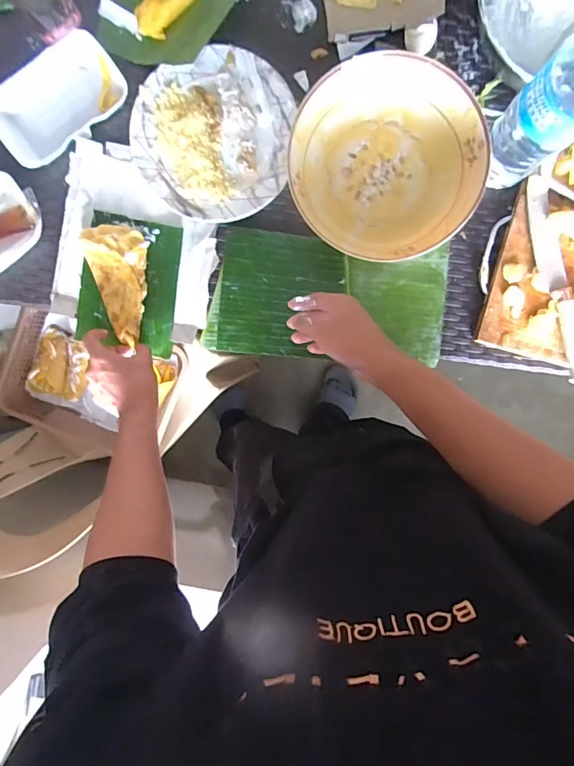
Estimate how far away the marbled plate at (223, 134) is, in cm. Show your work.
Edge pixels: (212, 44), (212, 223)
Real size ~ 23.9 cm
Size in the image = 223 - 44 = 179 px
Focal length ~ 430 px
Depth = focal length * real size / size in the image = 430 * 23.9 / 179 = 57.4 cm
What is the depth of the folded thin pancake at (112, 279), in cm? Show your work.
Edge pixels: (126, 224), (131, 351)
Real size ~ 17.2 cm
Size in the image = sqrt((131 - 126)**2 + (351 - 224)**2) = 127 px
Depth = focal length * real size / size in the image = 430 * 17.2 / 127 = 58.2 cm
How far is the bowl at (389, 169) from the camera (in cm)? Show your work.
Edge pixels: (389, 50), (389, 262)
Real size ~ 27.1 cm
Size in the image = 262 - 50 = 212 px
Depth = focal length * real size / size in the image = 430 * 27.1 / 212 = 55.0 cm
